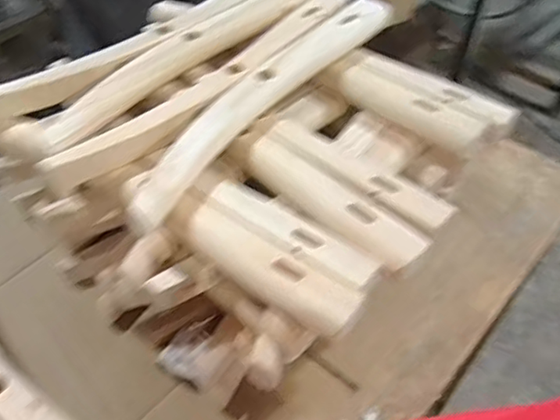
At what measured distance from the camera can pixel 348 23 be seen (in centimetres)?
72.9

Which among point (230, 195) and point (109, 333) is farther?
point (109, 333)

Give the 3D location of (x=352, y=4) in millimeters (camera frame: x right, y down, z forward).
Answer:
(91, -264, 762)

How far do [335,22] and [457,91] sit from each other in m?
0.169

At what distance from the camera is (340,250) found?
513 mm

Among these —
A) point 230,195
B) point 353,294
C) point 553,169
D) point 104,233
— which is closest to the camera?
point 353,294

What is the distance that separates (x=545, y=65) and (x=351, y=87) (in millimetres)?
2181

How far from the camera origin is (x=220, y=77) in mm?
629

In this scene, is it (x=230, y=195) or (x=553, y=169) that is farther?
(x=553, y=169)

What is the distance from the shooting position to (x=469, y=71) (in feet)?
7.555

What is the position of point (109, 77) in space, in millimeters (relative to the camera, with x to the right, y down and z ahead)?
(-187, -145, 627)

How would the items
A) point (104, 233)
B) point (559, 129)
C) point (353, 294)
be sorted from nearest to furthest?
point (353, 294)
point (104, 233)
point (559, 129)

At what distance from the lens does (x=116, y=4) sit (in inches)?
54.34

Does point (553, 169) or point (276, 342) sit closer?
point (276, 342)

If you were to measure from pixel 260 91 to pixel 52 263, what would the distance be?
32.5cm

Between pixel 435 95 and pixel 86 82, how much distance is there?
391 mm

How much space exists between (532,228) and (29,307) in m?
0.651

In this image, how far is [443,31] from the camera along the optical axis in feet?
8.041

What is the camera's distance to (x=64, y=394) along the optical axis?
62.0 cm

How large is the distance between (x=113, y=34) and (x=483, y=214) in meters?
1.027

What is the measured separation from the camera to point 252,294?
0.513 m

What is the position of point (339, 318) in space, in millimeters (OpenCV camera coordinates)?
(46, 87, 477)

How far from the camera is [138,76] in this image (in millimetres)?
647
